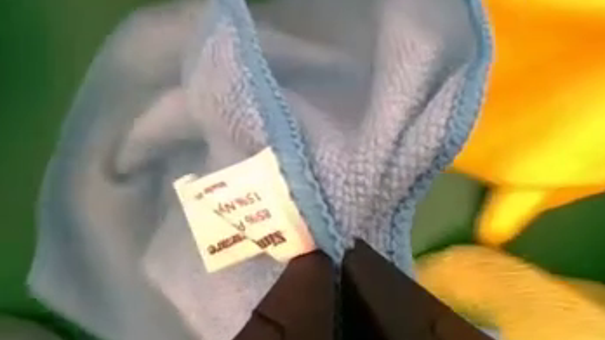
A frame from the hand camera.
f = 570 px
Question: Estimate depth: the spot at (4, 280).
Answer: Approx. 27.4 cm

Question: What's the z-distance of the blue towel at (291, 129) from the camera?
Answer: Approx. 10.8 cm

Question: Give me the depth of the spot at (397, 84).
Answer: Approx. 11.5 cm

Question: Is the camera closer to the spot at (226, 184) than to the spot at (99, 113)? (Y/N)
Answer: Y

